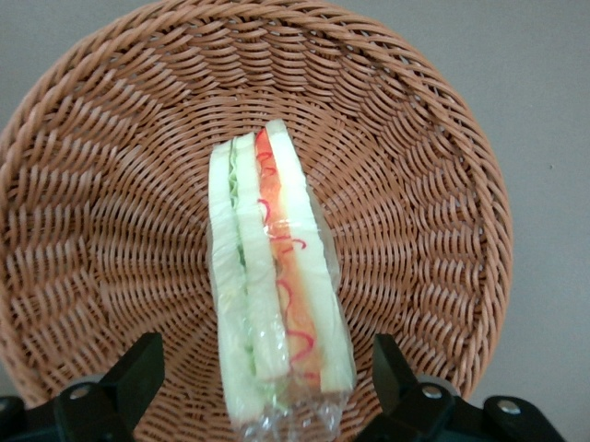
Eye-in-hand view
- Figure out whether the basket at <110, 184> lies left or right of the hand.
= left
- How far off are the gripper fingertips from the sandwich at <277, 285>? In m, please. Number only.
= 0.035
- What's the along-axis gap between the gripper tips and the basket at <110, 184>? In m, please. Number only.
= 0.081
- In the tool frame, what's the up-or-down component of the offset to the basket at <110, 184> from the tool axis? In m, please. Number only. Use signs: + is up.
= 0.067
